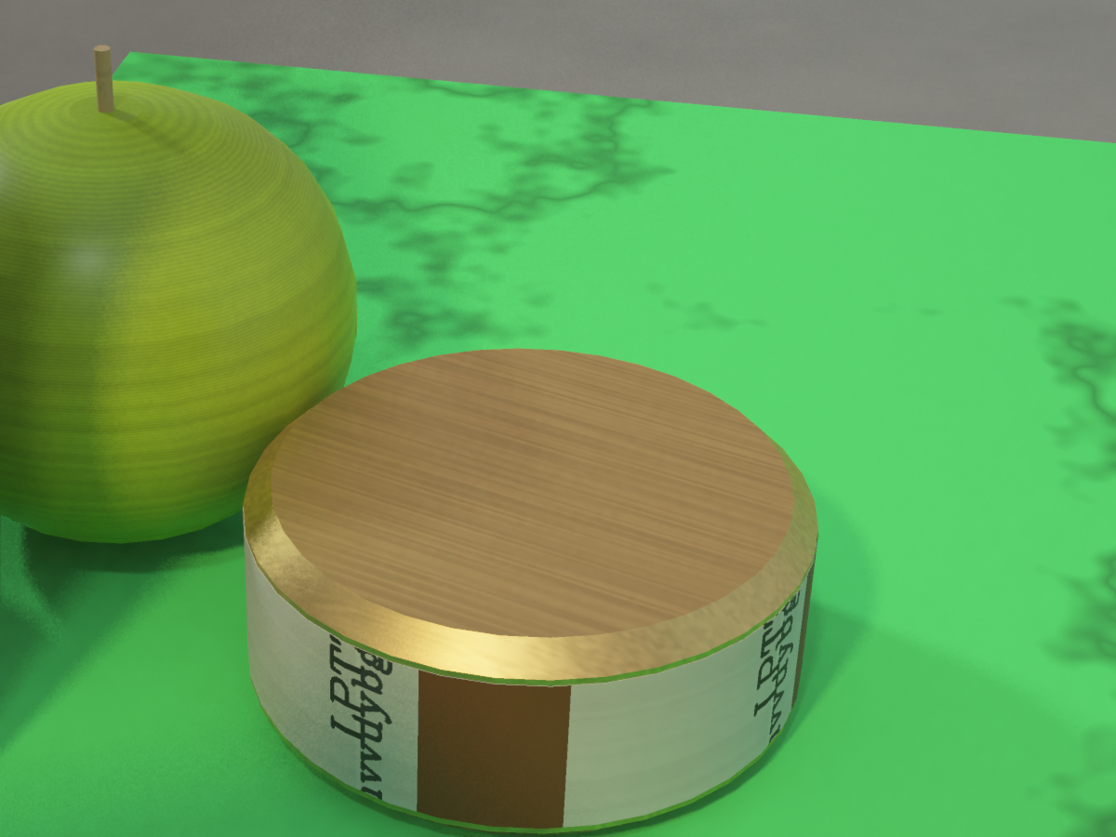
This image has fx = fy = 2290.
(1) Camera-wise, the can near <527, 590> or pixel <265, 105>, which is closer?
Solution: can near <527, 590>
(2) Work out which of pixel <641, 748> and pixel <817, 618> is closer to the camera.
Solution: pixel <641, 748>
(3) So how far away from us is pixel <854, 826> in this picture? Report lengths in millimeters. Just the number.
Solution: 328
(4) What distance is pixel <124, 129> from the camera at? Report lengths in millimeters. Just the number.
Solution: 350
